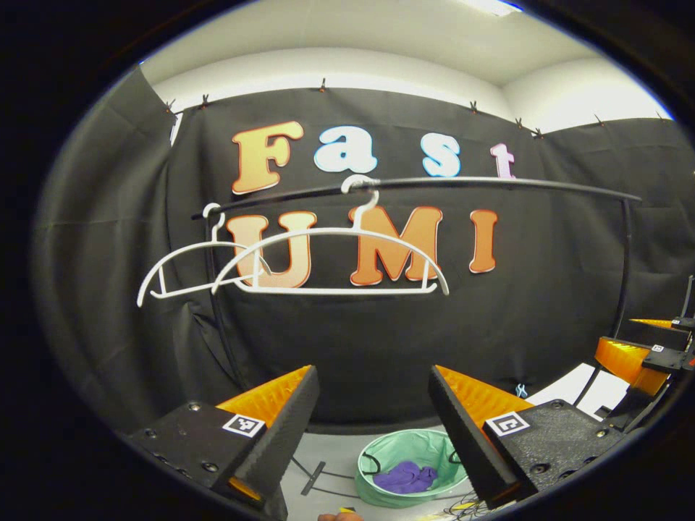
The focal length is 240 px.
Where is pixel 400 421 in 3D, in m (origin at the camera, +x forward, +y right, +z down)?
(0.964, 0.261, 1.015)

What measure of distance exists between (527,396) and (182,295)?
180.6cm

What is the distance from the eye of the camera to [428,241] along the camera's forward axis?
83.7 centimetres

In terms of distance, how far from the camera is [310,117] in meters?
0.764

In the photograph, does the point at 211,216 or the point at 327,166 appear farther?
the point at 327,166

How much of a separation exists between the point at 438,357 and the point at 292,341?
24.91 inches

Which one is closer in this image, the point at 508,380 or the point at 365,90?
the point at 365,90

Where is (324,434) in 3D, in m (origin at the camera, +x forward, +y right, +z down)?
(0.931, -0.167, 1.087)

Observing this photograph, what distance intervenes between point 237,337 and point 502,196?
1368mm

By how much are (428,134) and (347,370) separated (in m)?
1.179

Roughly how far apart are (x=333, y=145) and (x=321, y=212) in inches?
11.98

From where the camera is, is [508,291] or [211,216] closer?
[211,216]

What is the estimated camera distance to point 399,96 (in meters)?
0.765

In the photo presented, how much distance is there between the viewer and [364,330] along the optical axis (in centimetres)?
86.0

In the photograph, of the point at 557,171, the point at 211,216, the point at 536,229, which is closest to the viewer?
the point at 211,216

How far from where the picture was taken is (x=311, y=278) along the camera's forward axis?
0.817 metres

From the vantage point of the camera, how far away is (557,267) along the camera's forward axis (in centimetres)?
74.2

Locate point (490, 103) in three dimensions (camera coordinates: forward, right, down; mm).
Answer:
(710, 661, -895)

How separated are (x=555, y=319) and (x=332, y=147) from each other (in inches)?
52.64

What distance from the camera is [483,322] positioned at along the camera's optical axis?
0.889m

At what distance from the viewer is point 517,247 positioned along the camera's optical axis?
2.865ft

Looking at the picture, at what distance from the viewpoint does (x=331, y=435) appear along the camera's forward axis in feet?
3.049

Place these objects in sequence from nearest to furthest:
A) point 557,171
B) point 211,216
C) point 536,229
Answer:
point 211,216 → point 557,171 → point 536,229
